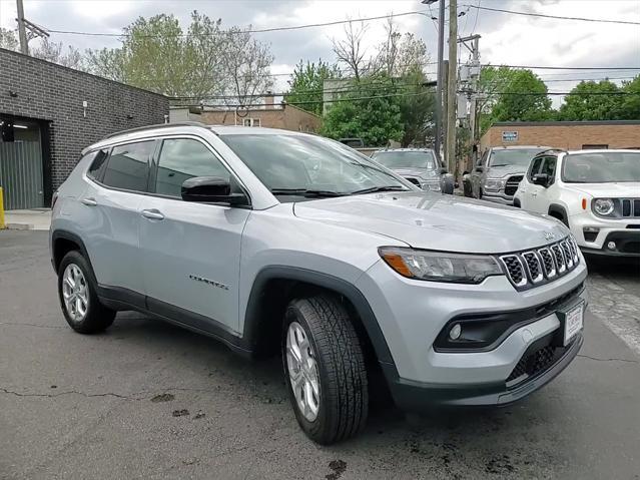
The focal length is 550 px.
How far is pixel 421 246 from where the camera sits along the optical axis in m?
2.54

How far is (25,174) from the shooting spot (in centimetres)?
1657

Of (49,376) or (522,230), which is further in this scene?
(49,376)

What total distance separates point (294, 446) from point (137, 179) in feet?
7.94

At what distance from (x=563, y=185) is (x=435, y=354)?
598cm

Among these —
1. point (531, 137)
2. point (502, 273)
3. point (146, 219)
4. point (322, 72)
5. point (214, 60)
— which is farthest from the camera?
point (322, 72)

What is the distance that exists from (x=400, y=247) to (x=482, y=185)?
42.3 feet

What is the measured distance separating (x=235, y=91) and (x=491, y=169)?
30658mm

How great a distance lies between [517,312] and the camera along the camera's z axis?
8.23 ft

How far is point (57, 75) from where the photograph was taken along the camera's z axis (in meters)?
16.6

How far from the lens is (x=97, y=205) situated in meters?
4.51

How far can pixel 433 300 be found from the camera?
2437mm

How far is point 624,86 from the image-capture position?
60.7 m

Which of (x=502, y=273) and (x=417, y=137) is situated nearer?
(x=502, y=273)

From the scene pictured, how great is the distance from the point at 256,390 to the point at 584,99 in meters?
64.1

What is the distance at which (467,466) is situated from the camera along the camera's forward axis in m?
2.74

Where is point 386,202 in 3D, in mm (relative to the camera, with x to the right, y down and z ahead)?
(390, -219, 3252)

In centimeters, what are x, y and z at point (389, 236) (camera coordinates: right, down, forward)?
(33, -1, 262)

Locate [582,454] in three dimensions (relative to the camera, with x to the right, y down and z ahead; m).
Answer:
(1.35, 1.10, 2.83)

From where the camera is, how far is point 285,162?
3676 mm

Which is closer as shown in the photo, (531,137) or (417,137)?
(531,137)

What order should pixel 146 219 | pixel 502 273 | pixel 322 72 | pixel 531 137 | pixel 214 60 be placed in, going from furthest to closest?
1. pixel 322 72
2. pixel 214 60
3. pixel 531 137
4. pixel 146 219
5. pixel 502 273

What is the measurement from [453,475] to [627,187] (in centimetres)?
562
